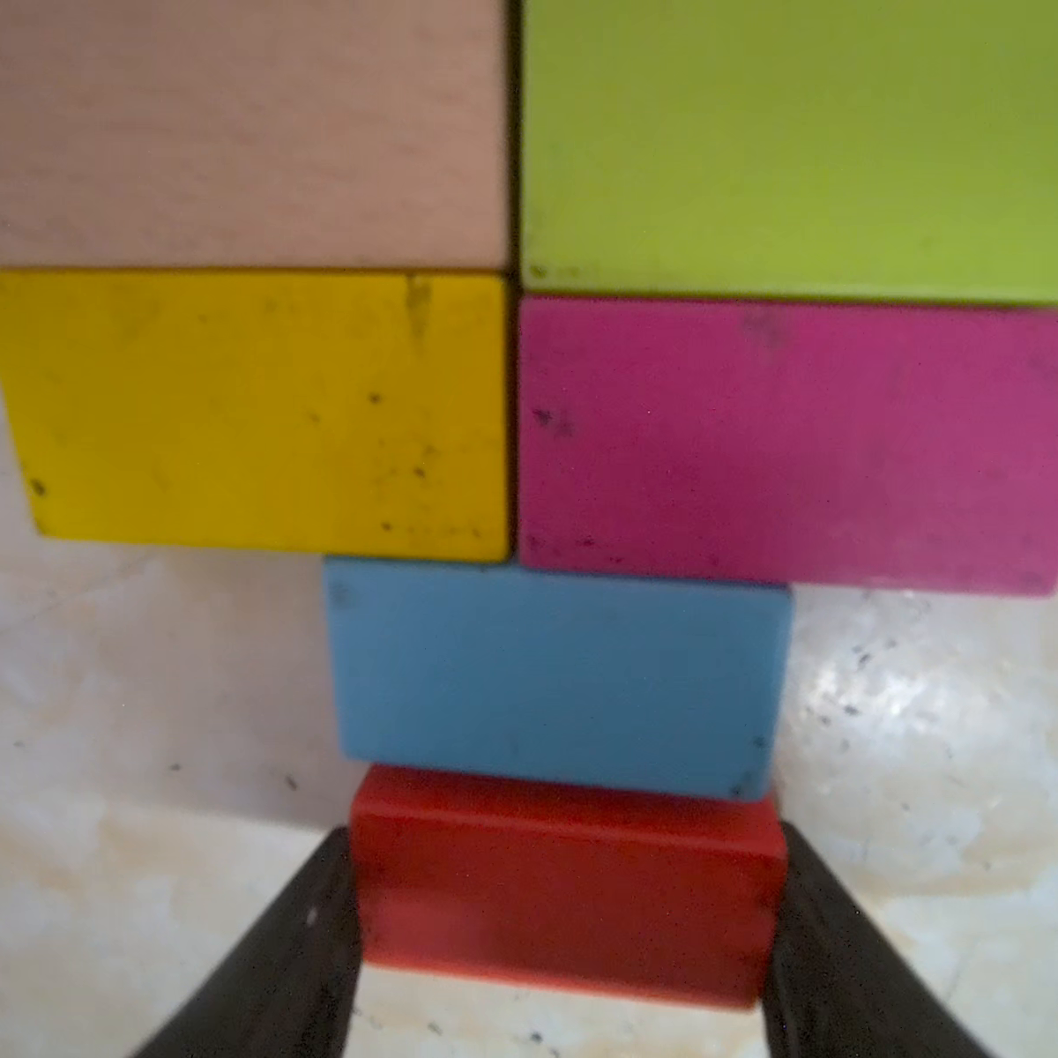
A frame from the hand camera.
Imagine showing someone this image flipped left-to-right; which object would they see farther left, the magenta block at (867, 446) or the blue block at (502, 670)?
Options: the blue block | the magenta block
the magenta block
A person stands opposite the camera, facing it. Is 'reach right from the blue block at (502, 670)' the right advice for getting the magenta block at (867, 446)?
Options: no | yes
no
